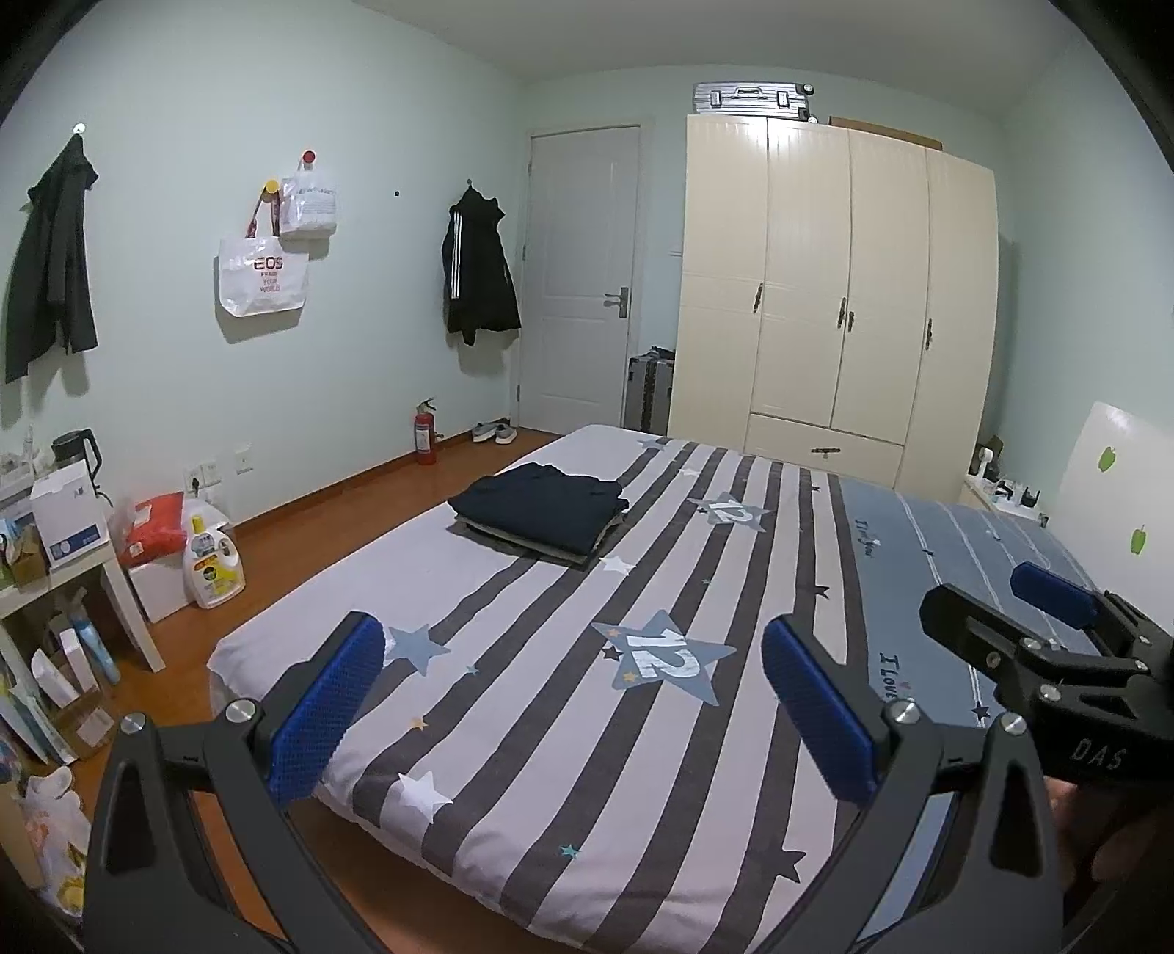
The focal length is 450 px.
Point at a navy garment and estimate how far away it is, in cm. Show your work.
Location: (544, 505)
Edge pixels: (471, 485), (612, 522)
Size in pixels = √((612 − 471)² + (522 − 485)²) = 146 px
Actual size ≈ 31.3 cm
Depth = focal length × actual size / size in pixels = 450 × 31.3 / 146 = 96.5 cm
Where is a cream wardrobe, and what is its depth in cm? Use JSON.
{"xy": [841, 276], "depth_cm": 157.7}
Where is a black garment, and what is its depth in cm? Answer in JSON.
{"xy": [478, 286], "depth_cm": 245.2}
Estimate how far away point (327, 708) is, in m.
0.075
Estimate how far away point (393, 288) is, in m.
2.084
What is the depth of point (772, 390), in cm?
189.6
